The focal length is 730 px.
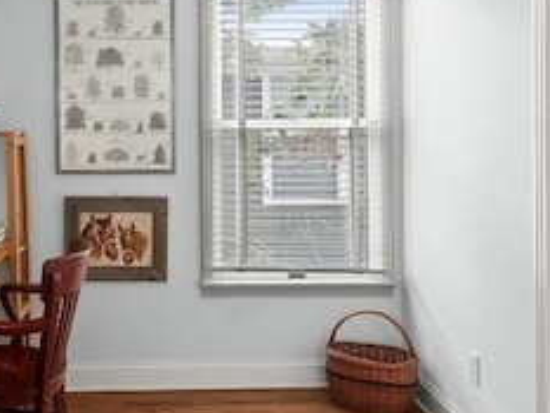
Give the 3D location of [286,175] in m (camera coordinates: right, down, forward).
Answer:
(0.04, -0.16, 3.64)

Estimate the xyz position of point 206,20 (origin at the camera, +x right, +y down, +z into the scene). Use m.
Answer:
(-0.34, -0.91, 3.47)

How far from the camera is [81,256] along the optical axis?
2375mm

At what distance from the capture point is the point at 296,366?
3666 mm

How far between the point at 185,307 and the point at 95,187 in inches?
29.0

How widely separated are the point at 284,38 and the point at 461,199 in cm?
118

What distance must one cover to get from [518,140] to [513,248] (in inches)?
14.7

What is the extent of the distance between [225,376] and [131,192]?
1.01m

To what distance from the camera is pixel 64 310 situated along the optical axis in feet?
7.75

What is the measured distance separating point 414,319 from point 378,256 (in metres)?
0.34

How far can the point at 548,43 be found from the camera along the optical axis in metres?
2.35

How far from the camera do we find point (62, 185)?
3.41 m

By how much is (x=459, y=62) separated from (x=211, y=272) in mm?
1491

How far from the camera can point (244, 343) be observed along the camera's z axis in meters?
3.63

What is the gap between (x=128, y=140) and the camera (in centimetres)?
345

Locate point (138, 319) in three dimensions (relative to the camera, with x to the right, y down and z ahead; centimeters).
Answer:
(-68, 55, 353)

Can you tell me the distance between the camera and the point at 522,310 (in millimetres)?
2599

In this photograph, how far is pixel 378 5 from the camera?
143 inches
